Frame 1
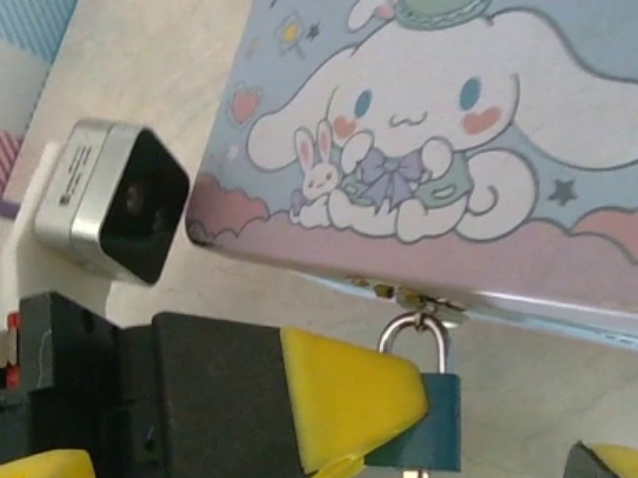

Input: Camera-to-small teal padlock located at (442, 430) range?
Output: Around 163 millimeters
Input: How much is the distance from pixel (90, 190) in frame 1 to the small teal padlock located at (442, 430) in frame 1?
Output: Around 116 millimeters
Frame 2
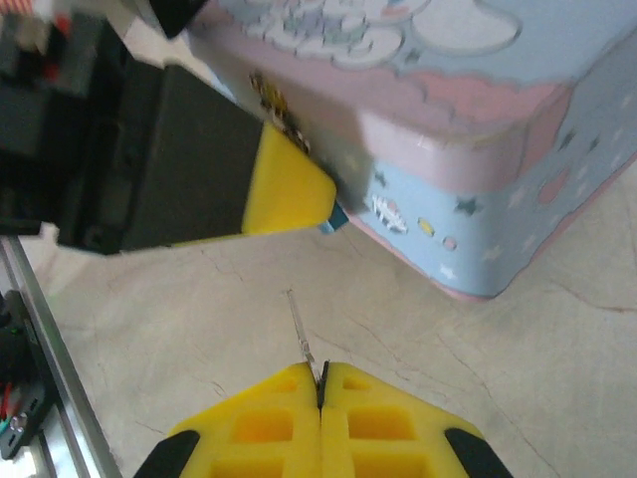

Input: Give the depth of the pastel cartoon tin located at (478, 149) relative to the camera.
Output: Around 82 millimeters
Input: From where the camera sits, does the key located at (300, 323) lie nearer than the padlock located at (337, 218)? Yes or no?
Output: No
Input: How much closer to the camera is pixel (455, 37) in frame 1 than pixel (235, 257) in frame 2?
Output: 110 millimeters
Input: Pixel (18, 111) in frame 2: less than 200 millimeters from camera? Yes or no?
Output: Yes
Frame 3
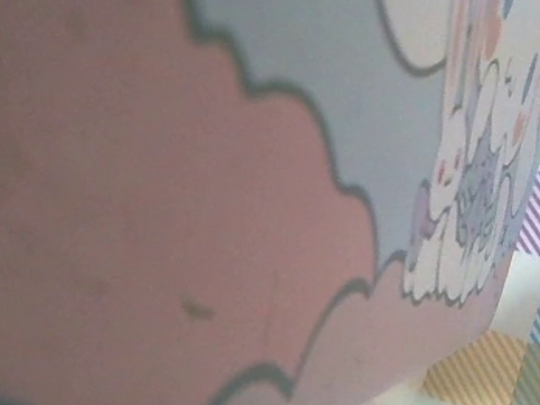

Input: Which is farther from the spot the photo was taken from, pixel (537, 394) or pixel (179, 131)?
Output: Pixel (537, 394)
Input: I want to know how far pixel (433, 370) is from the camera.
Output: Around 668 millimeters
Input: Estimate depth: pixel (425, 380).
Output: Around 669 millimeters
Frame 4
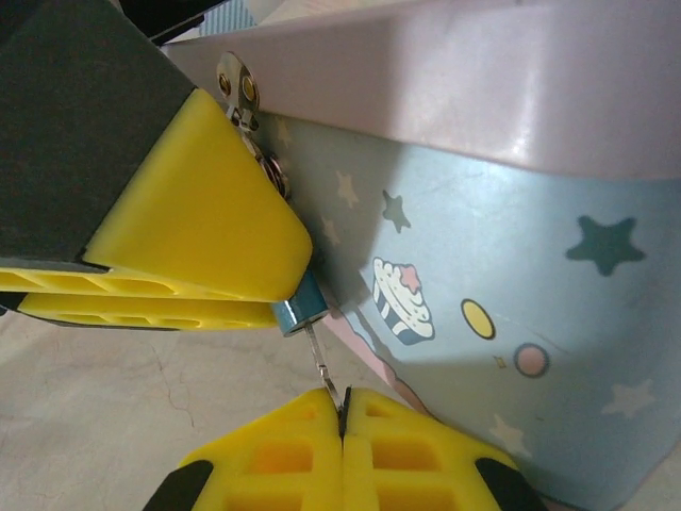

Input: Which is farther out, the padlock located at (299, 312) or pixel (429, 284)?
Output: The padlock located at (299, 312)
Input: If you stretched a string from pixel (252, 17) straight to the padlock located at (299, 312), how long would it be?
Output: Around 681 millimeters
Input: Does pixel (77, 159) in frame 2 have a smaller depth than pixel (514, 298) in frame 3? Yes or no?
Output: Yes
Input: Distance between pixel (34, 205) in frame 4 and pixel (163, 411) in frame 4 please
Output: Around 180 millimeters
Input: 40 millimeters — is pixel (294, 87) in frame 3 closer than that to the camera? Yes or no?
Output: No
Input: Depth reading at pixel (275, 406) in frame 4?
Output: Around 180 millimeters
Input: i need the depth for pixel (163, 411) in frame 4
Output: Around 213 millimeters
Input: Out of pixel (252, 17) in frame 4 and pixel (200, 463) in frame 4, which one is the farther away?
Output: Pixel (252, 17) in frame 4
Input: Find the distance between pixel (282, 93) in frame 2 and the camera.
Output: Around 131 millimeters
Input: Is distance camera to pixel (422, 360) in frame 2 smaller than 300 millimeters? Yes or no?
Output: Yes
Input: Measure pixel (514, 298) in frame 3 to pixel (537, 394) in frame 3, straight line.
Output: Around 97 millimeters
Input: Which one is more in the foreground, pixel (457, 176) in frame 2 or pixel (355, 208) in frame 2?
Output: Pixel (457, 176) in frame 2
